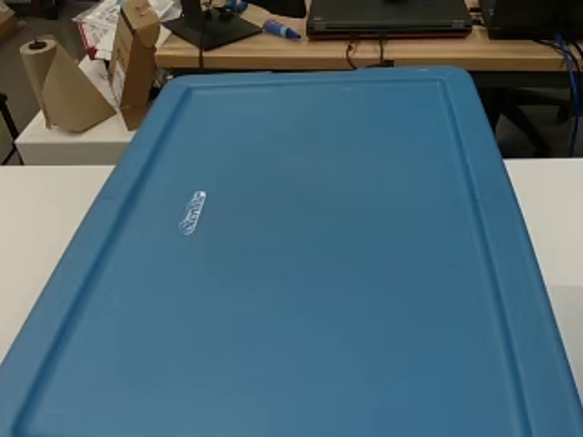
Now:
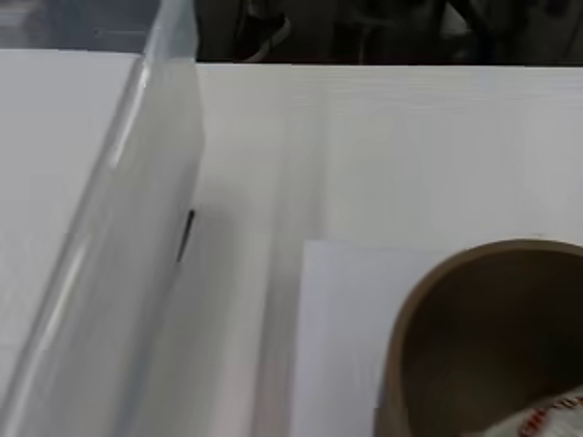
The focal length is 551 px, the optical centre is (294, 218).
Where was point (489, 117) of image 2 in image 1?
out of view
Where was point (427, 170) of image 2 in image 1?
out of view
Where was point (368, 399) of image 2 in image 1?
out of view
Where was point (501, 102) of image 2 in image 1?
out of view
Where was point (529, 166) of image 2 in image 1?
out of view
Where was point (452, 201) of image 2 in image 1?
out of view
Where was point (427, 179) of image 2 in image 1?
out of view
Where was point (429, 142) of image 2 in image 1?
out of view
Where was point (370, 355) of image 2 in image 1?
out of view
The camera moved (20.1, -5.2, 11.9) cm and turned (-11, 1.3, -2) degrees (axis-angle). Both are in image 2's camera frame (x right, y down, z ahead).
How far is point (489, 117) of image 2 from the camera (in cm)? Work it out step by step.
Match in image 1: out of view, so can't triangulate
Estimated depth: about 50.3 cm
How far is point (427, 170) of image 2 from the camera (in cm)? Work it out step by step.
Match in image 1: out of view, so can't triangulate
Estimated depth: about 46.6 cm
